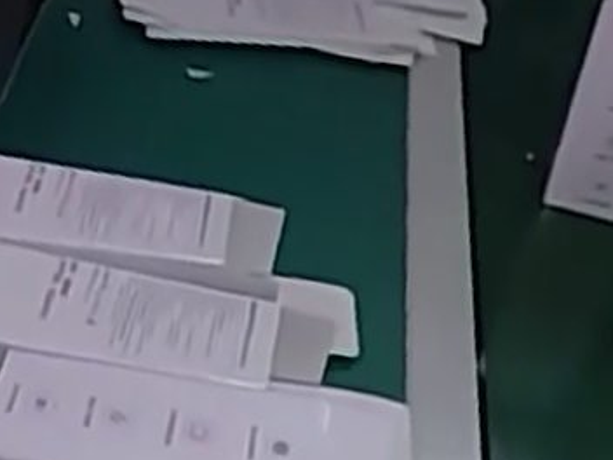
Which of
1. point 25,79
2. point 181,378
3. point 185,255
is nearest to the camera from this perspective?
point 181,378

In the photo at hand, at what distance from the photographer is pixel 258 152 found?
1.058 metres

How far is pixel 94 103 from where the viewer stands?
41.58 inches

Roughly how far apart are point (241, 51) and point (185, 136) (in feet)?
0.262

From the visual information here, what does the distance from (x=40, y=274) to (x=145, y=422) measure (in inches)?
4.86

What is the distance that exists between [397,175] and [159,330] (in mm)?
415

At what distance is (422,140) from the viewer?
1.072m

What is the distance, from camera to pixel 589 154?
0.947 metres

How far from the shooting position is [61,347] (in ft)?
2.233

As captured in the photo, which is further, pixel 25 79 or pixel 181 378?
pixel 25 79

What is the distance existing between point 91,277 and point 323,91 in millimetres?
391

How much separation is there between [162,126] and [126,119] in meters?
0.030

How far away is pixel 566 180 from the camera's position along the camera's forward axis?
95.6 cm

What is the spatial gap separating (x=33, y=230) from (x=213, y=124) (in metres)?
0.333

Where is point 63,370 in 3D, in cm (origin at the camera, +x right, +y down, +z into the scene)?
(-12.0, 6.9, 66.7)

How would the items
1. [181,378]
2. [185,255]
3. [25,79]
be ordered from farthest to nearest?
[25,79] → [185,255] → [181,378]

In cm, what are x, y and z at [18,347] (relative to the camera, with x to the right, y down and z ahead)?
(-14.5, 5.9, 67.6)

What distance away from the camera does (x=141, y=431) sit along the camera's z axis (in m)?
0.643

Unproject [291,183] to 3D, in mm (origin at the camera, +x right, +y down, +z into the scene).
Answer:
(-12, -36, 1060)

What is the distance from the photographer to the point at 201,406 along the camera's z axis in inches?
25.91

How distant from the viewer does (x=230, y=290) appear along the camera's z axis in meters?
0.743
